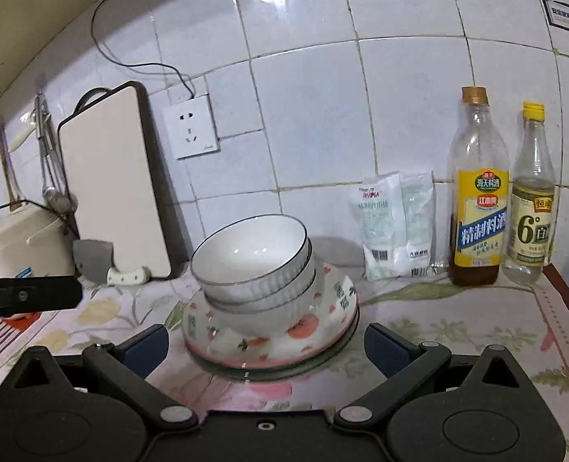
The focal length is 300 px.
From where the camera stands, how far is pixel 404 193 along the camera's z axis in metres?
0.384

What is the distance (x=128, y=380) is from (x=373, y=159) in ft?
1.325

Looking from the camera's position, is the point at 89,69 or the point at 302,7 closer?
the point at 302,7

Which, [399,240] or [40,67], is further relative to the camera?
[40,67]

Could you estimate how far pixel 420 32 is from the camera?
1.016 feet

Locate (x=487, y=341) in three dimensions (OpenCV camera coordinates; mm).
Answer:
(230, 116, 267)

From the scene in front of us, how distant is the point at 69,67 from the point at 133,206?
366 millimetres

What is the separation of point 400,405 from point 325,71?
1.334 feet

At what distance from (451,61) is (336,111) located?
0.182 meters

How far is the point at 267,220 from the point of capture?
33.9 cm

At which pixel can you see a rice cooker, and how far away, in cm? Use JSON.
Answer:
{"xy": [21, 244], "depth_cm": 45.6}

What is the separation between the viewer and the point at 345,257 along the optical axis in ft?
1.566

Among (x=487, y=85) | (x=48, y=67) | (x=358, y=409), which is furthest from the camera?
(x=48, y=67)

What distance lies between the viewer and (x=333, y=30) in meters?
0.342

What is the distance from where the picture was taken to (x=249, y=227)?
34.2 centimetres

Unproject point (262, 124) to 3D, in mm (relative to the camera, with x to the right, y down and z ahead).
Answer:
(-30, -157, 428)

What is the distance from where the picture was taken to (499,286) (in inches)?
13.50

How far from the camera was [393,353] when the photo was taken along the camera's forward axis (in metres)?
0.106
